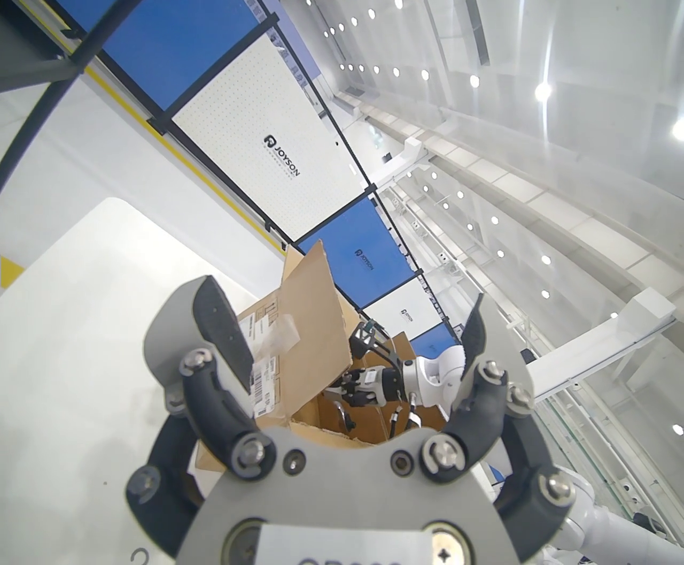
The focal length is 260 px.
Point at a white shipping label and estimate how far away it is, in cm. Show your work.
Position in the image: (262, 391)
Edge pixels: (262, 415), (263, 360)
Size in pixels = sqrt((263 - 262)^2 + (415 - 360)^2) = 55 px
Real size: about 7.3 cm
Distance = focal length * real size / size in pixels = 260 * 7.3 / 55 = 34.5 cm
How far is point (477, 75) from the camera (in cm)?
544.2
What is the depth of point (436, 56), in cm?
587.4
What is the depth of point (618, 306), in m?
5.021
